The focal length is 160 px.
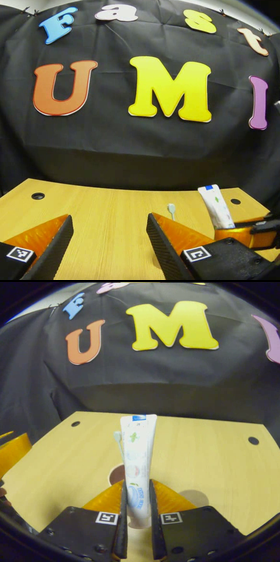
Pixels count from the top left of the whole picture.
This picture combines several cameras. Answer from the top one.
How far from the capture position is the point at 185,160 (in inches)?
23.49

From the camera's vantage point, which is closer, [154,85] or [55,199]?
[55,199]

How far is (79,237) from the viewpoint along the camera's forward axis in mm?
273

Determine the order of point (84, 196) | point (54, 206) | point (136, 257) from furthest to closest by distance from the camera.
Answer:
point (84, 196) → point (54, 206) → point (136, 257)

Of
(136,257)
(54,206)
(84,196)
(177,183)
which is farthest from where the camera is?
(177,183)

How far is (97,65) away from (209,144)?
58.9 cm

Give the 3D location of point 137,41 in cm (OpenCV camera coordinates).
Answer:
(1.5, -47.9, 53.4)

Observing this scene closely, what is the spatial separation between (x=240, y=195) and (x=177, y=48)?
0.778m

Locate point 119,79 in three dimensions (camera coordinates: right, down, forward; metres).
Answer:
(-0.072, -0.269, 0.556)

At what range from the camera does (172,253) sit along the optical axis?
2.84 inches

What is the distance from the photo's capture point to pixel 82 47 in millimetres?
540

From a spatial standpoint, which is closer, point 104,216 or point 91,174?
point 104,216

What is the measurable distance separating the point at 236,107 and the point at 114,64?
56.3cm

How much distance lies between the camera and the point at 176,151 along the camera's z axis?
1.928ft

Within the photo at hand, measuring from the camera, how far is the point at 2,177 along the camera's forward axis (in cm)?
48.0

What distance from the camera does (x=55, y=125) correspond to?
52.8 centimetres

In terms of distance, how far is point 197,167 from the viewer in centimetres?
60.9

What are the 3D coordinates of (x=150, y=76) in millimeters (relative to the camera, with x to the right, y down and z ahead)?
(49, -284, 553)

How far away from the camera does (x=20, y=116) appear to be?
49.5 cm

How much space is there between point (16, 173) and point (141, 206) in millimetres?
575

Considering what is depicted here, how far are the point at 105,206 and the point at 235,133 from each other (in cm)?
63.6

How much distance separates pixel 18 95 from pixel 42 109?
157mm

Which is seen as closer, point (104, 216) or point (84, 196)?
point (104, 216)
